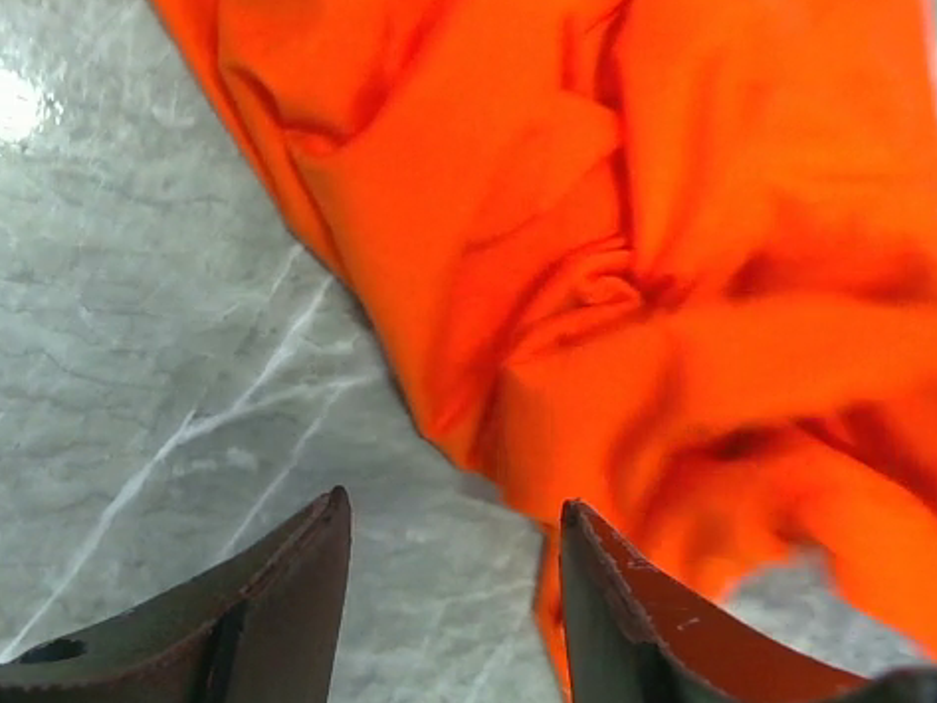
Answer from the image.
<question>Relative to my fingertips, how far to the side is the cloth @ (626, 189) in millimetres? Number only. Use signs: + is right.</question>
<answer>44</answer>
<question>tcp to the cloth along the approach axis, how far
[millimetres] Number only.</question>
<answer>104</answer>
